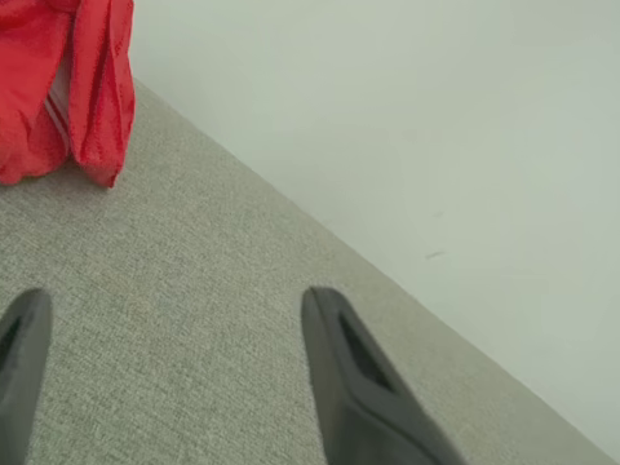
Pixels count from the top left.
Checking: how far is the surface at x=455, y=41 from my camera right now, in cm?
about 58.7 centimetres

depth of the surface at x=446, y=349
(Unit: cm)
about 46.3 centimetres

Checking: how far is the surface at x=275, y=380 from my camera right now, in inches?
about 10.6 inches

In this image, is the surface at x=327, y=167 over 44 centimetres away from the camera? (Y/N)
Y

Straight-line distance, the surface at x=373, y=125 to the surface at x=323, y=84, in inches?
about 2.4 inches

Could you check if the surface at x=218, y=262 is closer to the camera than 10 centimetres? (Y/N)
N

